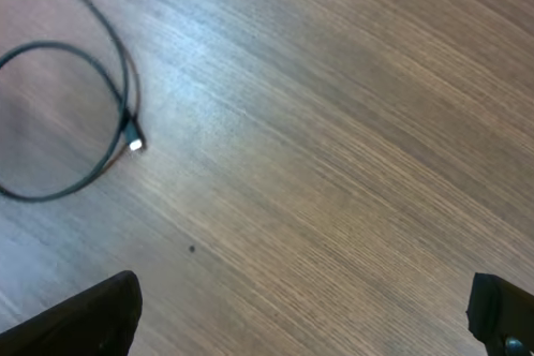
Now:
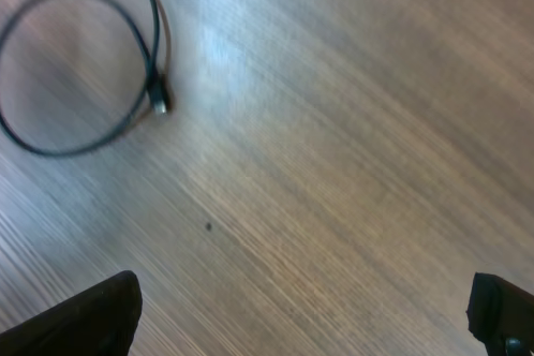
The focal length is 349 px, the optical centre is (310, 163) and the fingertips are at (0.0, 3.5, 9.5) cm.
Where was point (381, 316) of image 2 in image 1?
[357, 309]
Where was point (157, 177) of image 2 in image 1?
[139, 209]
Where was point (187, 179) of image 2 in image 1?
[167, 208]
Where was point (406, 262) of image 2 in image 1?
[374, 257]
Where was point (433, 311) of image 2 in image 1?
[403, 299]
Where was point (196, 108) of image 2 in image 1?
[169, 141]
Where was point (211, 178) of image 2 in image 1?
[190, 204]
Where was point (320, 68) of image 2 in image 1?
[277, 93]
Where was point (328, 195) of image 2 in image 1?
[298, 206]
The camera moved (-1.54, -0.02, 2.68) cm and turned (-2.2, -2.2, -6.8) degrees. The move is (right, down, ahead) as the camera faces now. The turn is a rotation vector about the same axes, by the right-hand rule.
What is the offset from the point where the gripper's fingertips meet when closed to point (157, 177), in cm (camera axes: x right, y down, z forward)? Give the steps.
Match in image 1: (139, 209)
Lens distortion: small
With the camera's turn undone = (139, 209) rotated by (2.2, 2.2, 6.8) degrees = (152, 175)
Shift in x = 152 − 157 = -5 px, too small to triangulate
Estimated depth ≈ 26.5 cm
Right of the camera = (x − centre x) × depth ÷ focal length = (157 − 310) × 26.5 ÷ 349 = -11.6 cm
Down from the camera = (y − centre y) × depth ÷ focal length = (177 − 163) × 26.5 ÷ 349 = 1.1 cm
From the fingertips = (right, down, depth) − fingertips = (-11.6, 1.1, 26.5) − (0.0, 3.5, 9.5) = (-11.6, -2.4, 17.0) cm
Between the fingers? no
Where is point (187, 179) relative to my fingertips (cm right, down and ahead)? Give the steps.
Match in image 1: (167, 208)
Lens distortion: small
With the camera's turn undone = (167, 208) rotated by (2.2, 2.2, 6.8) degrees = (179, 178)
Shift in x = 179 − 187 = -8 px, too small to triangulate
Estimated depth ≈ 26.3 cm
Right of the camera ≈ -9.4 cm
Down from the camera ≈ 1.3 cm
From the fingertips = (right, down, depth) − fingertips = (-9.4, 1.3, 26.3) − (0.0, 3.5, 9.5) = (-9.4, -2.2, 16.8) cm
Between the fingers? no
